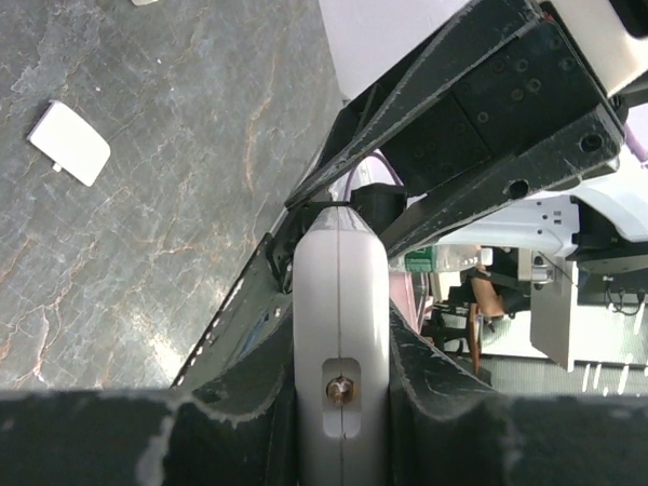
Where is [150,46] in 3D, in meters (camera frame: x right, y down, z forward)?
(-0.137, -0.156, 0.376)

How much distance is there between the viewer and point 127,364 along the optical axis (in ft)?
1.174

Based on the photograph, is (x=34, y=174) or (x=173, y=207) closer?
(x=34, y=174)

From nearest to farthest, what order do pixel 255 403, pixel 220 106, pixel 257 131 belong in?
1. pixel 255 403
2. pixel 220 106
3. pixel 257 131

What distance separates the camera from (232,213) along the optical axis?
1.589 ft

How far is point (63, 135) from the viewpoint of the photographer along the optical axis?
0.989ft

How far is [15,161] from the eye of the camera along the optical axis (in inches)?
10.95

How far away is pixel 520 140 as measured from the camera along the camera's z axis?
0.202 m

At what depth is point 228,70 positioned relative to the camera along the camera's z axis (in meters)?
0.476

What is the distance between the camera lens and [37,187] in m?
0.290

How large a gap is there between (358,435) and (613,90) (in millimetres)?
182

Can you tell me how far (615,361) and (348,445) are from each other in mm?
4788

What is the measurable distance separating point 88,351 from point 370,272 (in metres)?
0.303

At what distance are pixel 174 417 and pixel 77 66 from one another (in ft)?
1.107

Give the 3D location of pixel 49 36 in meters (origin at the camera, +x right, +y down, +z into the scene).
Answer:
(-0.170, -0.129, 0.296)

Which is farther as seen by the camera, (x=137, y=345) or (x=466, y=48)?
(x=137, y=345)

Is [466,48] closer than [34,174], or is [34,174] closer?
[466,48]

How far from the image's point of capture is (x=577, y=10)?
6.93 inches

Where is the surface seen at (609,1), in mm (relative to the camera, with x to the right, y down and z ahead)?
(109, -92, 170)

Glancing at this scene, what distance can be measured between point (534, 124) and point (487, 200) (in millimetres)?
41

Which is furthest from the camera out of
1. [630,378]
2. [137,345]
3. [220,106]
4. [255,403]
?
[630,378]

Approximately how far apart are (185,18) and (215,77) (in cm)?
5.8

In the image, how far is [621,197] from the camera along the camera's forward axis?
1.284ft
